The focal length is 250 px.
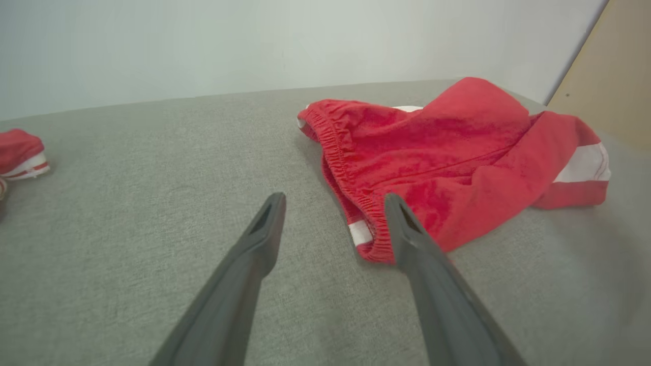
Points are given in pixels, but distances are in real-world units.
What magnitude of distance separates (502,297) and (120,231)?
0.276 metres

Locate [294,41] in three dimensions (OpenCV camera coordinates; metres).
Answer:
(-0.067, -0.305, 0.564)

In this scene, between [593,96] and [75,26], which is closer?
[75,26]

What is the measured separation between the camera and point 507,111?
0.236 meters

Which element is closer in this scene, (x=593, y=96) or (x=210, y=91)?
(x=210, y=91)

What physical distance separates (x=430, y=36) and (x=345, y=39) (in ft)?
0.911

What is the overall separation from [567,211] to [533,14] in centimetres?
95.8

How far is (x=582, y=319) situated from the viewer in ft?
0.556

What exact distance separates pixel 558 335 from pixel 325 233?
176 mm

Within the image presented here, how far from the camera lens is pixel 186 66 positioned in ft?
1.647

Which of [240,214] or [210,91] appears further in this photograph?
[210,91]

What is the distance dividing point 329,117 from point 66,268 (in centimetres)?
21.3

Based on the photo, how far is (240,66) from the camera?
546 millimetres

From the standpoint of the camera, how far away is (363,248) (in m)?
0.175

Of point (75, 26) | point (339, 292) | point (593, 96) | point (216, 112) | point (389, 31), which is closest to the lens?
point (339, 292)

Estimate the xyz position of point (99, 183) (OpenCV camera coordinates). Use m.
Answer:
(-0.188, 0.007, 0.203)

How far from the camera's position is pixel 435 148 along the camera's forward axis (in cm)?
23.4

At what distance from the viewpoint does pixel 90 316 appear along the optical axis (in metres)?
0.132

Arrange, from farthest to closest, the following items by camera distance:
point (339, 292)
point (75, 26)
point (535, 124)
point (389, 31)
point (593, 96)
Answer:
point (593, 96) → point (389, 31) → point (75, 26) → point (535, 124) → point (339, 292)

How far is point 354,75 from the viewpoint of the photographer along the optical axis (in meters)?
0.677

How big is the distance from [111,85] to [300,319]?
0.573 m

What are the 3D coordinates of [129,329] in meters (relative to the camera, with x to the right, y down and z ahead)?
(-0.106, 0.084, 0.131)

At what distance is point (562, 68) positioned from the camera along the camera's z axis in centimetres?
108.7
